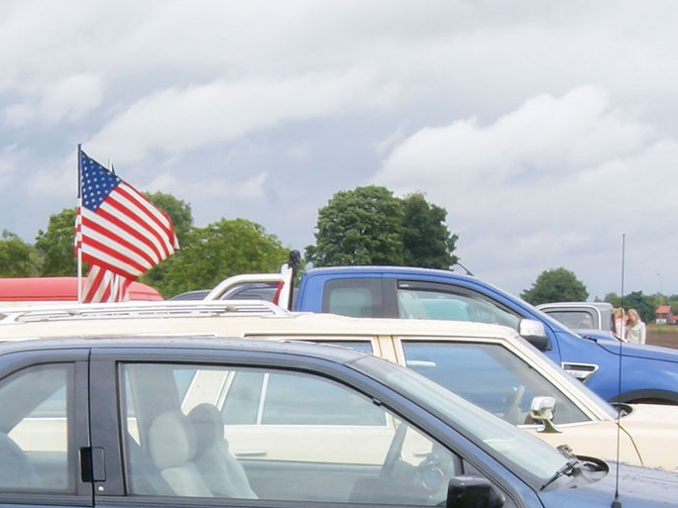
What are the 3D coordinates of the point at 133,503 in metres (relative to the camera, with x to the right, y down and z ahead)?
(-0.68, 0.83, 3.66)

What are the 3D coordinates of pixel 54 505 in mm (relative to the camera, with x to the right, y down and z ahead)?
(-950, 838, 3668)

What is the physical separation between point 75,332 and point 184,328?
0.59 m

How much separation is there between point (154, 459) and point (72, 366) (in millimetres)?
448

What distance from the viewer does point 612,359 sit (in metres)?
8.24

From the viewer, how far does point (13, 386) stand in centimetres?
389

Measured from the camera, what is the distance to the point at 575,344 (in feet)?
27.8

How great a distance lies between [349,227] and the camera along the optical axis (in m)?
73.0

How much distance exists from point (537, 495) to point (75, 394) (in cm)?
160

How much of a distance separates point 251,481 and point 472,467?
2.44 ft

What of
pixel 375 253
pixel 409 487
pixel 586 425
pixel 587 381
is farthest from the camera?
pixel 375 253

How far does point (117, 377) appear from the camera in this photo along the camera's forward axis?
387 cm

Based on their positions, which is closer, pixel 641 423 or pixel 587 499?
pixel 587 499

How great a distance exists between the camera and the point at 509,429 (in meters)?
4.36

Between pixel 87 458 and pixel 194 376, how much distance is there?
47 cm

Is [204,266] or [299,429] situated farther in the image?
[204,266]

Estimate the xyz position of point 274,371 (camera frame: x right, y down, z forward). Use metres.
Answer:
(-0.23, 0.41, 3.92)

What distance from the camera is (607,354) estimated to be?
8.29 meters

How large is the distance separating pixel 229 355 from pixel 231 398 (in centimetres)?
17

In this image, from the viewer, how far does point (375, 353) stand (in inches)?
236

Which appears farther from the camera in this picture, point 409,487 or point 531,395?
point 531,395

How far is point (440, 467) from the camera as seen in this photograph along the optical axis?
373 cm

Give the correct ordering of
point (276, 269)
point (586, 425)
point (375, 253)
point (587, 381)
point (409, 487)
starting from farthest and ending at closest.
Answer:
point (375, 253) > point (276, 269) > point (587, 381) > point (586, 425) > point (409, 487)
